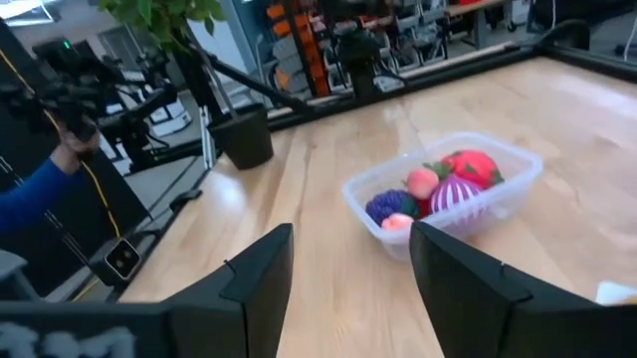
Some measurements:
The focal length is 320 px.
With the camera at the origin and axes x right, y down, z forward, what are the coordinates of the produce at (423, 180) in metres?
0.100, 0.000, 0.311

